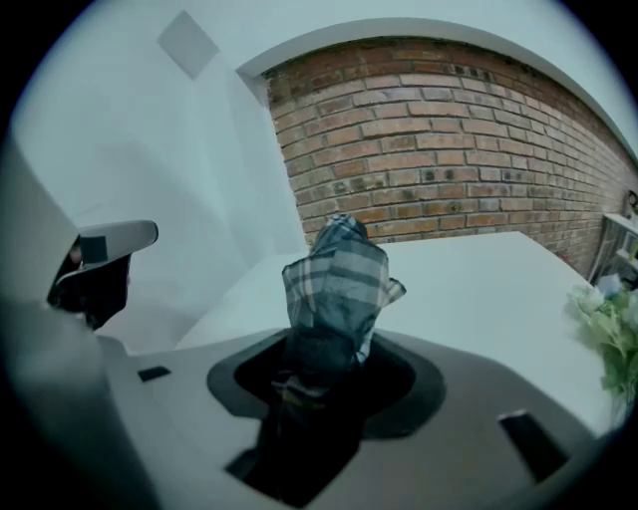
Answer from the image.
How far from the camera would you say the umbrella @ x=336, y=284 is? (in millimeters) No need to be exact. 72 millimeters
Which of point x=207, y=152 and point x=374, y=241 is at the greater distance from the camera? point x=374, y=241
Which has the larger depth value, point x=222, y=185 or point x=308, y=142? point x=308, y=142
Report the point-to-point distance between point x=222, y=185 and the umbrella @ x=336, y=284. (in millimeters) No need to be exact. 514 millimeters
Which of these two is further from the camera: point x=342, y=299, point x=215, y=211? point x=215, y=211
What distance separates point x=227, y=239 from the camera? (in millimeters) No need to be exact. 457 millimeters
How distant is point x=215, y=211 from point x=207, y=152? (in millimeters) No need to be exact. 196 millimeters
